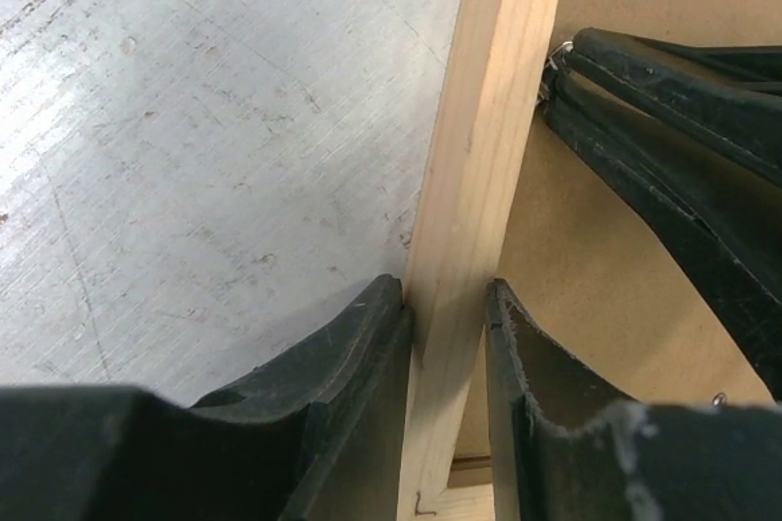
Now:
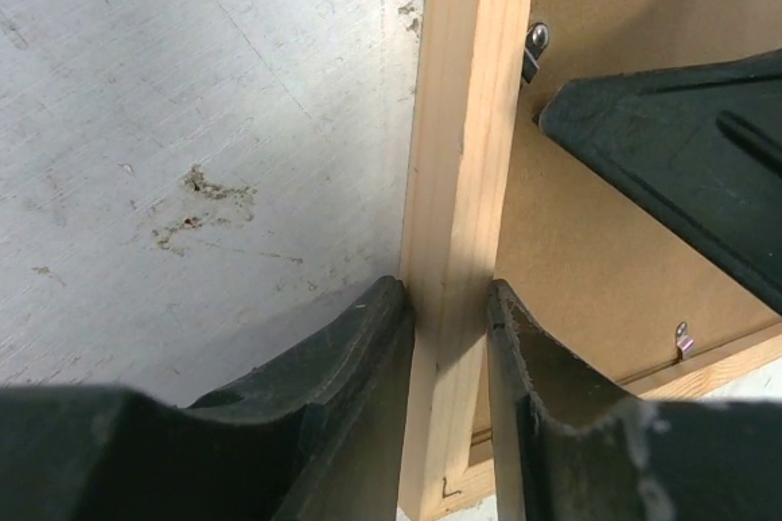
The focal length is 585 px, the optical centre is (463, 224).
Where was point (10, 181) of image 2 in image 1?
[312, 206]
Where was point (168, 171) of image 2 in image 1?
[409, 189]
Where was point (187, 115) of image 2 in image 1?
[419, 145]
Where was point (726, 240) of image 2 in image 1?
moved
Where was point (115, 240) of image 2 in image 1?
[376, 243]
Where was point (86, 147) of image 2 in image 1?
[356, 177]
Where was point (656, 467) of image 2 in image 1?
on the gripper
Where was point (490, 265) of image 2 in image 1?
moved
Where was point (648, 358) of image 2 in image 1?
out of view
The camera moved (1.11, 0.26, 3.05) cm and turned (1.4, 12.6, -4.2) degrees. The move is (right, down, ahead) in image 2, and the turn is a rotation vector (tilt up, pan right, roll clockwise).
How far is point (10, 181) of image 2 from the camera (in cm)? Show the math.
In image 1: (312, 206)
Lens distortion: too large to triangulate
Estimated depth ≈ 9.6 cm
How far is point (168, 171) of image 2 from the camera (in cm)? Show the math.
In image 1: (409, 189)
Lens distortion: small
Corrected for the turn = (409, 189) rotated by (-1.4, -12.6, 4.2) degrees = (277, 193)
Parallax in x = 277 - 168 = 109 px
Pixels from centre = 277 - 463 = -186 px
Depth = (focal length · move right - pixels from centre · move ahead) / parallax = (585 · 1.11 - (-186) · 3.05) / 109 = (649.35 - (-567.3)) / 109 = 1216.65 / 109 = 11.2 cm
